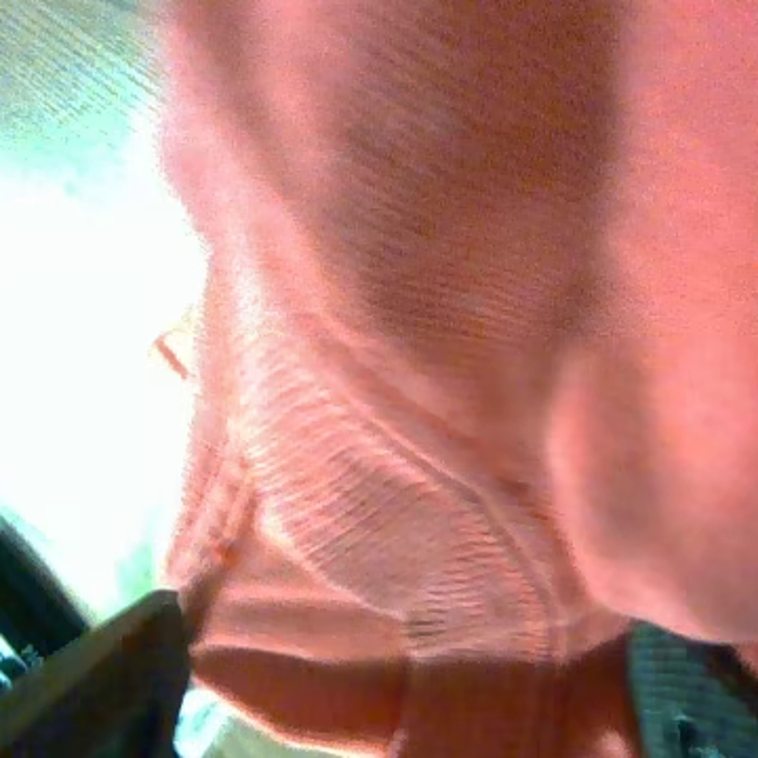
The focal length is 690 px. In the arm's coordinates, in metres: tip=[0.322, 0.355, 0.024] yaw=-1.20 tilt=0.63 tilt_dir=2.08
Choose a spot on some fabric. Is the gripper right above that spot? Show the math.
Fabric: at (643, 356)
Spot straight below the gripper: (447, 585)
Error right in the image ≈ 0.016 m
Error up in the image ≈ 0.035 m
Image right, in the arm's axes = (cos(yaw), sin(yaw)) = (cos(-1.20), sin(-1.20)) = (0.362, -0.932)
Image up, in the arm's axes = (-sin(yaw), cos(yaw)) = (0.932, 0.362)
Move = error right * image right + error up * image up = 0.016 * (0.362, -0.932) + 0.035 * (0.932, 0.362) = (0.038, -0.002) m
Goal = tip + move = (0.322, 0.355) + (0.038, -0.002) = (0.360, 0.353) m
Length of the move = sqrt(0.038^2 + (-0.002)^2) = 0.038 m
Lined up (within 0.02 m)? 0.038 >= 0.02, so no
